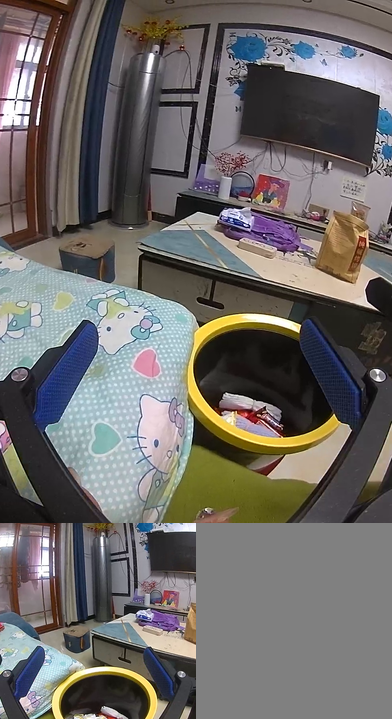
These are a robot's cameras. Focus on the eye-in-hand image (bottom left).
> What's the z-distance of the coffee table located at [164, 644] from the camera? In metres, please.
0.68 m
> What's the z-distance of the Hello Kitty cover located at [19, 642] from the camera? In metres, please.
0.44 m
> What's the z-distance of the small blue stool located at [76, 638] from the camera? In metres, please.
1.37 m
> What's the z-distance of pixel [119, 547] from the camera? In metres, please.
2.26 m
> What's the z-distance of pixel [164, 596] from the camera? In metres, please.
1.88 m
